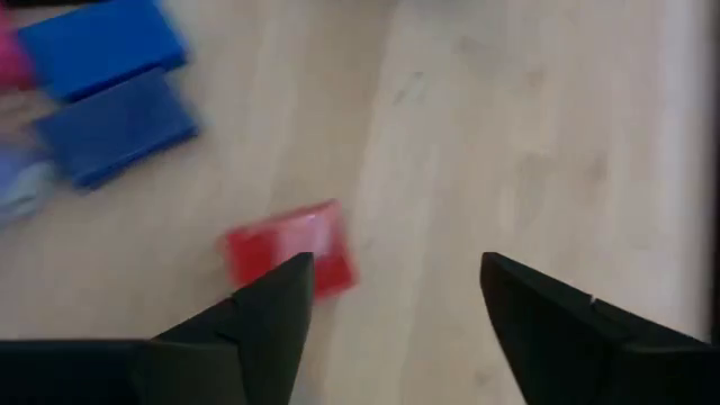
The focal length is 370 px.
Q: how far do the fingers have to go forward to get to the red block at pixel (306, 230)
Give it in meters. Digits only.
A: 0.058
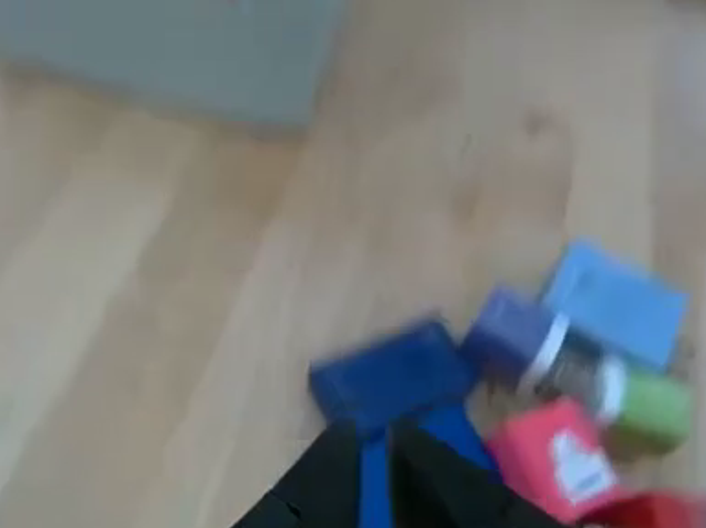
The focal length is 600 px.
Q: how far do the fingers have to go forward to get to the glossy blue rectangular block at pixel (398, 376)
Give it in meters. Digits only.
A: 0.123
